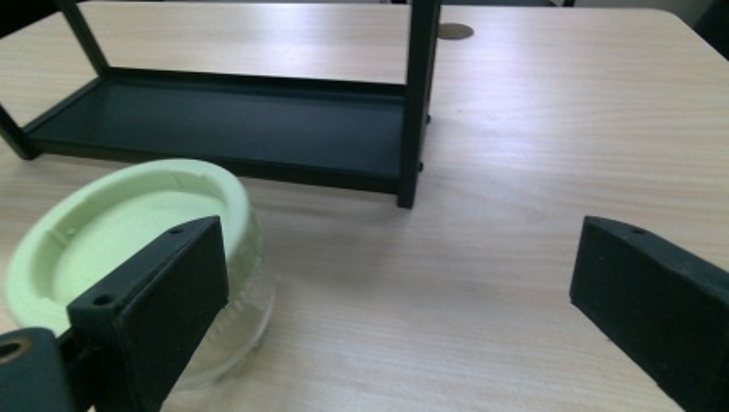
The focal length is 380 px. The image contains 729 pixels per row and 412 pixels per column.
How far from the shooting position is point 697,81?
321mm

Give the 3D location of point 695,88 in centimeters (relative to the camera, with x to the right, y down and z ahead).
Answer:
(28.0, -9.9, 31.4)

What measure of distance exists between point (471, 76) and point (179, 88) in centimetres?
25.9

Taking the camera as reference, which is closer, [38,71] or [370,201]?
[370,201]

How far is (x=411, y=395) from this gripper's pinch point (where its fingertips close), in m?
0.088

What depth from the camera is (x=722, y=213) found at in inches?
8.62

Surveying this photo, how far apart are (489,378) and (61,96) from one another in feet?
1.410

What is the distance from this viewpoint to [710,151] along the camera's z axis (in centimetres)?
25.7

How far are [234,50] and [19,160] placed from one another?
0.722 feet

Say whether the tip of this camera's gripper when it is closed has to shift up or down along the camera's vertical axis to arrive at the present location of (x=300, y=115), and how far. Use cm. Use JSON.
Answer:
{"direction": "up", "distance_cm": 7.4}

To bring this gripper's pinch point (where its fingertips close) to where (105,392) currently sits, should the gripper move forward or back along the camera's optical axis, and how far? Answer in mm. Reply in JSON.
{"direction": "back", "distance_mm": 54}

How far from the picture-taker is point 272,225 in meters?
0.227

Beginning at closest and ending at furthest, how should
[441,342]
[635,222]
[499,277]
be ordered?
[441,342], [499,277], [635,222]

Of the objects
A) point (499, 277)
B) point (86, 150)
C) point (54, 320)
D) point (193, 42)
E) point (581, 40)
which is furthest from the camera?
point (193, 42)

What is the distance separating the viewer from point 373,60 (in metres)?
0.372

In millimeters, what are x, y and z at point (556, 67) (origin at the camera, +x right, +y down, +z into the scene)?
(181, -130, 350)

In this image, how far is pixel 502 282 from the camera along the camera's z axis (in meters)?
0.193

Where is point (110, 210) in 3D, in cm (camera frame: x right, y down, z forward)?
(-10.2, 0.2, 14.9)

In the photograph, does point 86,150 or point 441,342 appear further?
point 86,150

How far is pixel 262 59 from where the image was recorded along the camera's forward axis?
388mm

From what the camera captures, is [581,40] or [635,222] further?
[581,40]

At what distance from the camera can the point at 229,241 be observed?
0.127m

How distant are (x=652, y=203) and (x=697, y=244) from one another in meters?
0.033

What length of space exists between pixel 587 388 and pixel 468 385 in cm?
5.0

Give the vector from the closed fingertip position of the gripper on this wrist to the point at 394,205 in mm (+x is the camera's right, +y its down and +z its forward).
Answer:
(10, -7, 122)

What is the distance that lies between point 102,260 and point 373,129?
0.181 meters

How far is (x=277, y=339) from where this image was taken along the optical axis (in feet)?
0.583
